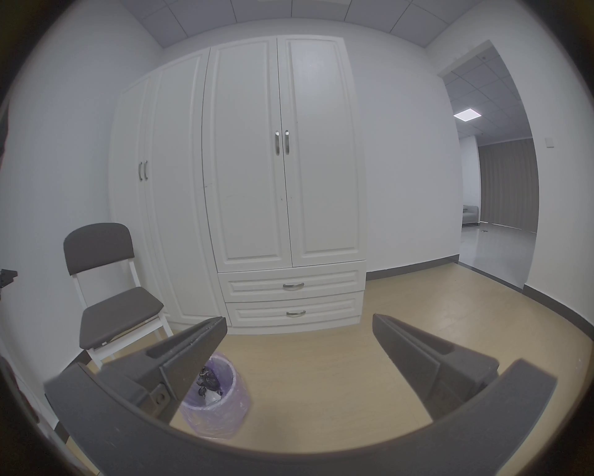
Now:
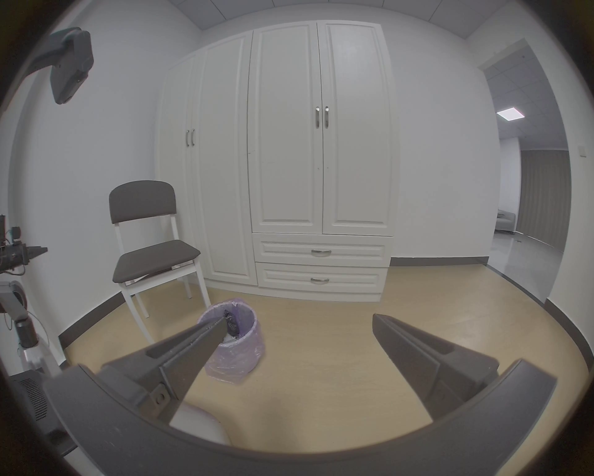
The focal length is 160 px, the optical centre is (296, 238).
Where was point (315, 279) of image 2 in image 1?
[290, 313]
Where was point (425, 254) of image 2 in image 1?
[397, 264]
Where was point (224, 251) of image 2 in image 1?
[191, 293]
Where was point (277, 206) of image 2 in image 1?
[241, 243]
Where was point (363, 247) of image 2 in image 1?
[336, 274]
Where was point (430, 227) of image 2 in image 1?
[399, 238]
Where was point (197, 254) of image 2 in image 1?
[160, 307]
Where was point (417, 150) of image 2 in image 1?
[380, 164]
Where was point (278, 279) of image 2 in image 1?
[252, 317]
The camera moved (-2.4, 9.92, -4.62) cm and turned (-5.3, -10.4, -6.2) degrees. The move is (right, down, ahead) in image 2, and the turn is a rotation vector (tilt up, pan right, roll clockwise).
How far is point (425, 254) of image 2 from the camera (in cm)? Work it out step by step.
In image 1: (397, 264)
Lens distortion: too large to triangulate
Depth ≈ 129.1 cm
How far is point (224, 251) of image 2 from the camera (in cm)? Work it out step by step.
In image 1: (191, 293)
Lens distortion: too large to triangulate
Depth ≈ 98.2 cm
